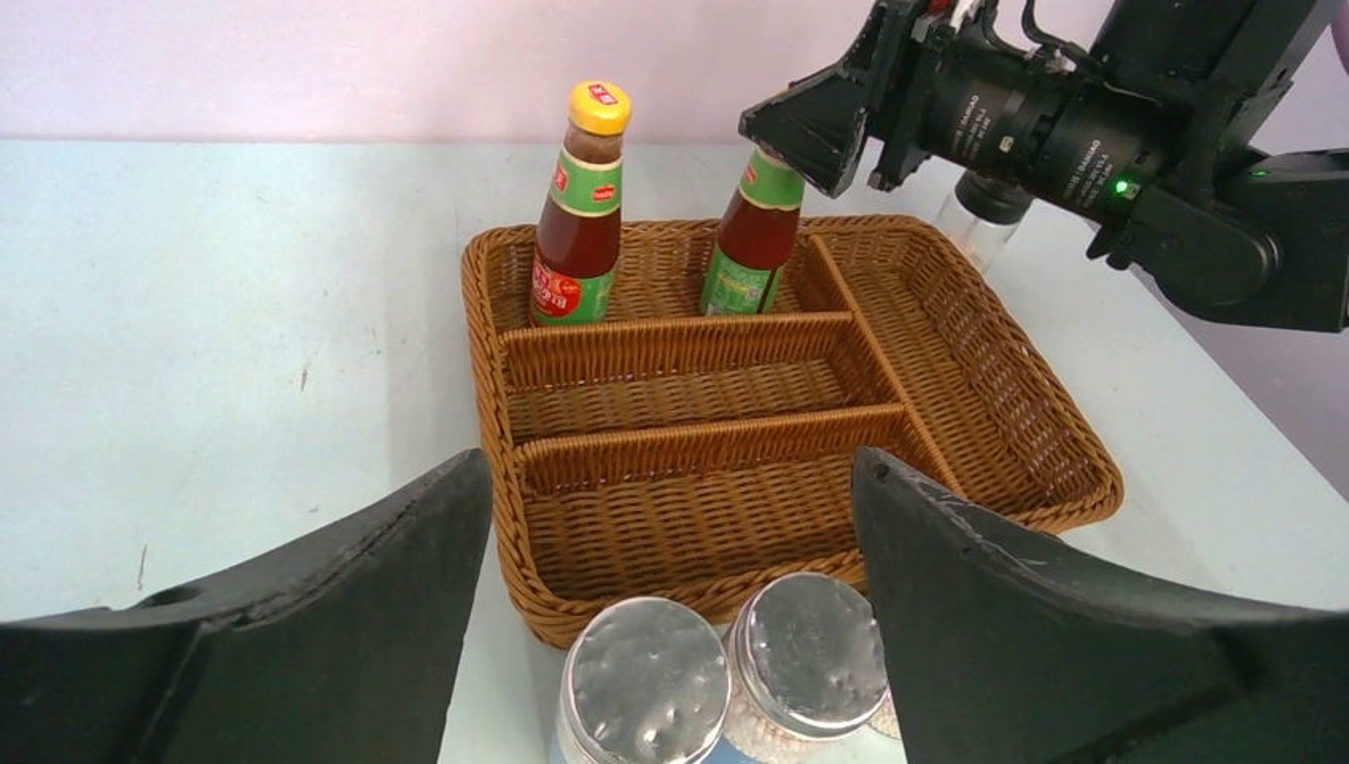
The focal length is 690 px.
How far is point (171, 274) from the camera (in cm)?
48.1
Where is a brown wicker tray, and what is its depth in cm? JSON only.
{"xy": [633, 433], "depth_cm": 39.3}
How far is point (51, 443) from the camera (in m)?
0.391
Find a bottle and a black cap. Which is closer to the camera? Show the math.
Bottle: pixel (578, 237), depth ≈ 40.4 cm
Black cap: pixel (985, 198), depth ≈ 56.1 cm
Depths: 40.4 < 56.1
Closer: bottle
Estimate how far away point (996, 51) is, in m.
0.312
